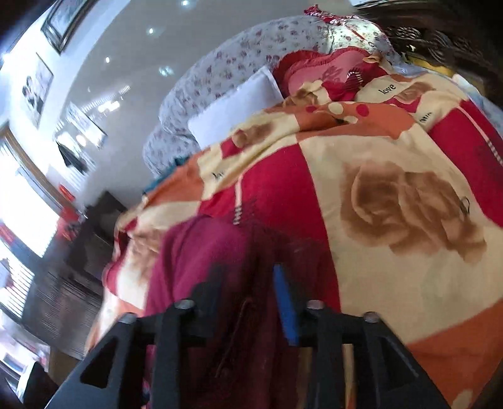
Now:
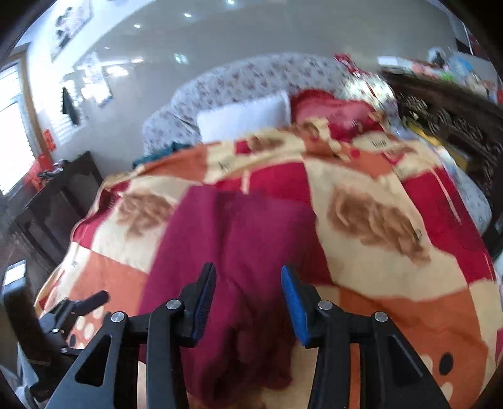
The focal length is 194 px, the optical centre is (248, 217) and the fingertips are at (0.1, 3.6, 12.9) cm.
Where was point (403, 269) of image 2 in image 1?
[452, 280]
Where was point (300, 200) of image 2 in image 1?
[303, 199]
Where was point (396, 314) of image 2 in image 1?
[440, 355]
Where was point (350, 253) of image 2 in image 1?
[379, 274]
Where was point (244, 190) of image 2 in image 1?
[238, 202]
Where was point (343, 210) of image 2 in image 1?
[362, 199]
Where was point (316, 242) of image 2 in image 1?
[329, 263]
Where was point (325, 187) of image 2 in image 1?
[332, 170]
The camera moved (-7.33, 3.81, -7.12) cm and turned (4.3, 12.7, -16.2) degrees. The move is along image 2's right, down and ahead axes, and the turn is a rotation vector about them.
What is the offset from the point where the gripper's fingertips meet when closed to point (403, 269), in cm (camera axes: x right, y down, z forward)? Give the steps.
Same point in image 1: (452, 280)
Lens distortion: too large to triangulate
Estimated depth ≈ 18.8 cm
Right of the camera ≈ 20.5 cm
Down from the camera ≈ 7.0 cm
From the fingertips = (right, down, depth) - fingertips = (20.5, 7.0, 18.8) - (0.1, 3.6, 12.9) = (20.4, 3.4, 5.9) cm
Would closing now pinch that exact spot? no
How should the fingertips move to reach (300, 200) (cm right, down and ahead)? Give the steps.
Same point in image 1: (303, 199)
Lens distortion: small
With the camera's turn undone = (303, 199) rotated by (-4.3, -12.7, 16.2) degrees = (260, 223)
Shift in x = 260 - 300 = -40 px
Pixels from centre = 260 - 248 = 12 px
Depth = (focal length · move right - pixels from centre · move ahead) / shift = (194 · (-7.33) - 12 · (-7.12)) / (-40) = (-1422.02 - (-85.44)) / (-40) = -1336.58 / (-40) = 33.4 cm
Right of the camera ≈ 9.4 cm
Down from the camera ≈ -2.9 cm
From the fingertips = (right, down, depth) - fingertips = (9.4, -2.9, 33.4) - (0.1, 3.6, 12.9) = (9.3, -6.5, 20.5) cm
Would closing now pinch that exact spot? no
